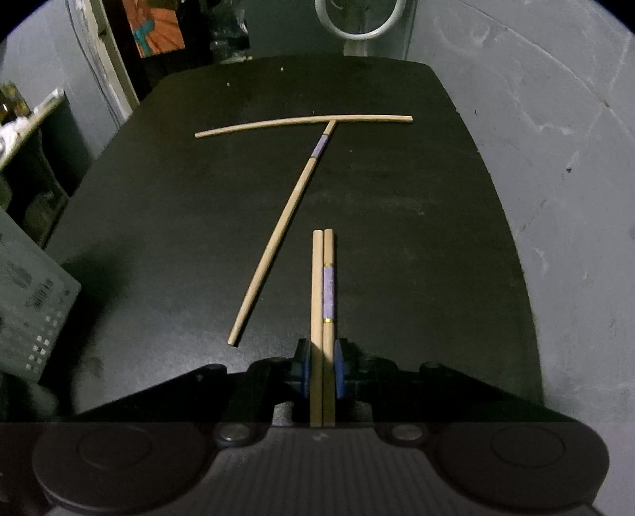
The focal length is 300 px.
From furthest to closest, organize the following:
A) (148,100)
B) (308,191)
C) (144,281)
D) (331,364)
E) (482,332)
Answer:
1. (148,100)
2. (308,191)
3. (144,281)
4. (482,332)
5. (331,364)

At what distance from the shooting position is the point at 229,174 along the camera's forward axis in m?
0.257

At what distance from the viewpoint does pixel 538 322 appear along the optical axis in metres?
0.176

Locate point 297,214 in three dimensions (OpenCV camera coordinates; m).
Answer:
(-0.019, -0.051, 0.230)

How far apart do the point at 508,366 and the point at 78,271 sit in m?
0.374

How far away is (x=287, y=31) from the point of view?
779mm

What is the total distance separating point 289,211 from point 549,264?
7.99 inches

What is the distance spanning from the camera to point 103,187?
0.267 m

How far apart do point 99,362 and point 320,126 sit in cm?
30.9

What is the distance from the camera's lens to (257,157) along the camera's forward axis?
0.266 m

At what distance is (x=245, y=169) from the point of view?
259 millimetres

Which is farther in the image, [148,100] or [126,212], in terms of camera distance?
[148,100]

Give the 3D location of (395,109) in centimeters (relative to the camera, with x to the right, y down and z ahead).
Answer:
(8.9, -20.3, 30.5)

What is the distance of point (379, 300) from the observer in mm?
194

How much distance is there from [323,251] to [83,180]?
0.345 meters

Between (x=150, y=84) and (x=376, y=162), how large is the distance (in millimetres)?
1021

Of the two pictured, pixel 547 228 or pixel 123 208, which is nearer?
pixel 547 228

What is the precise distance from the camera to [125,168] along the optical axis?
0.278 metres

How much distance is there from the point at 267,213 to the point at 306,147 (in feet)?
0.297

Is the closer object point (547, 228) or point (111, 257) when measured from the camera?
point (547, 228)

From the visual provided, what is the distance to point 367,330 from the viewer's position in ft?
0.605

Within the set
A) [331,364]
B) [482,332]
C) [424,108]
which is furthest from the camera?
[424,108]

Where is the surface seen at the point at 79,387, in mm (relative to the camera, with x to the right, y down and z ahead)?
(-194, 88, 164)
